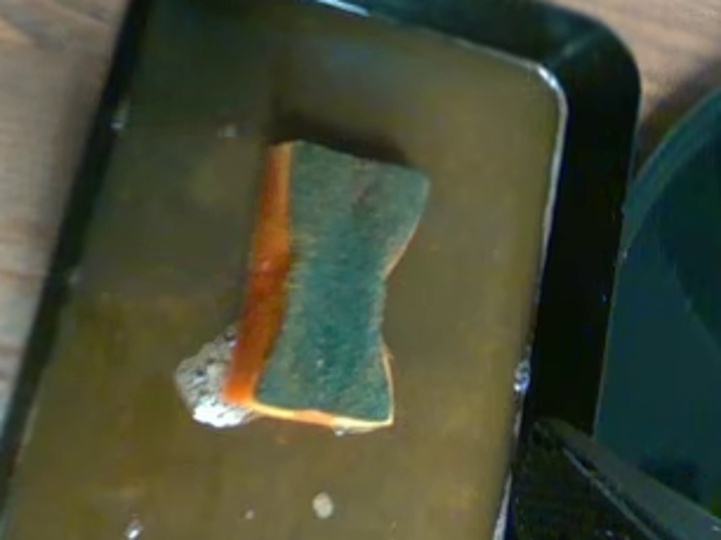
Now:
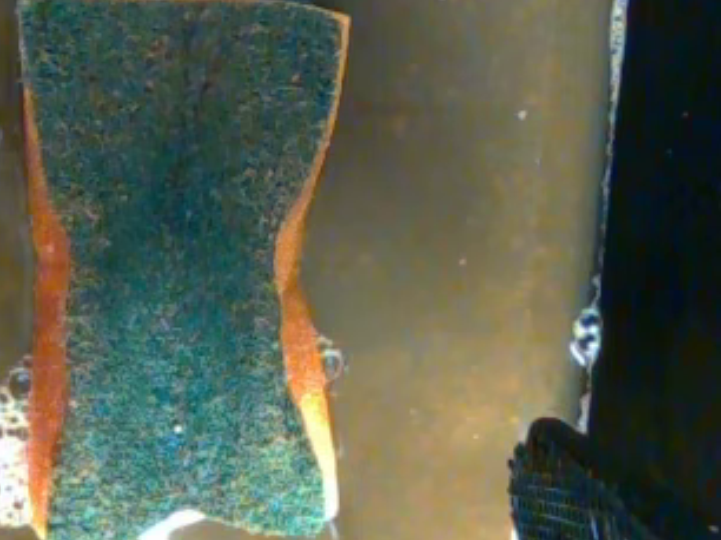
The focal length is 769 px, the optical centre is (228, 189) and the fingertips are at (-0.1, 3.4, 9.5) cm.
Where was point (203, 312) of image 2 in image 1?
[347, 300]
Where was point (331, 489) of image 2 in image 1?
[392, 405]
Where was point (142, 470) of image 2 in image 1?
[307, 371]
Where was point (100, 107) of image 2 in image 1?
[319, 194]
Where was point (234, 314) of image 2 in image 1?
[362, 303]
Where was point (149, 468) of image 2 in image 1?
[310, 370]
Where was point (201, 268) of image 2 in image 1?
[351, 277]
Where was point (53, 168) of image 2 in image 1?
[294, 215]
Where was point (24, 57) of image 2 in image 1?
[287, 164]
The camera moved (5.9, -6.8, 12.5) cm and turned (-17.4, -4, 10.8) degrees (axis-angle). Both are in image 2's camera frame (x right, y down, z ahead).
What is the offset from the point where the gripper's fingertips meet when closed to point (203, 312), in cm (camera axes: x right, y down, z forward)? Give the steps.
Match in image 1: (347, 300)
Lens distortion: small
Corrected for the turn = (347, 300) rotated by (17.4, 4, -10.8) degrees = (401, 36)
Disparity in y = 36 − 312 = -276 px
Pixels from centre = 36 − 189 = -153 px
Depth = (focal length × move down − pixels from centre × move ahead) ÷ disparity = (769 × (-6.8) − (-153) × 12.5) ÷ (-276) = (-5229.2 − (-1912.5)) ÷ (-276) = -3316.7 ÷ (-276) = 12.0 cm
Right of the camera = (x − centre x) × depth ÷ focal length = (203 − 228) × 12.0 ÷ 769 = -0.4 cm
Down from the camera = (y − centre y) × depth ÷ focal length = (312 − 189) × 12.0 ÷ 769 = 1.9 cm
Offset = (right, down, depth) − fingertips = (-0.4, 1.9, 12.0) − (-0.1, 3.4, 9.5) = (-0.3, -1.5, 2.5) cm
Between the fingers? no
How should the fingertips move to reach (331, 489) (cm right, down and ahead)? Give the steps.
Match in image 1: (392, 405)
Lens distortion: small
Corrected for the turn = (392, 405) rotated by (17.4, 4, -10.8) degrees = (459, 130)
Disparity in y = 130 − 489 = -359 px
Pixels from centre = 130 − 189 = -59 px
Depth = (focal length × move down − pixels from centre × move ahead) ÷ disparity = (769 × (-6.8) − (-59) × 12.5) ÷ (-359) = (-5229.2 − (-737.5)) ÷ (-359) = -4491.7 ÷ (-359) = 12.5 cm
Right of the camera = (x − centre x) × depth ÷ focal length = (331 − 228) × 12.5 ÷ 769 = 1.7 cm
Down from the camera = (y − centre y) × depth ÷ focal length = (489 − 189) × 12.5 ÷ 769 = 4.9 cm
Offset = (right, down, depth) − fingertips = (1.7, 4.9, 12.5) − (-0.1, 3.4, 9.5) = (1.8, 1.5, 3.0) cm
Between the fingers? no
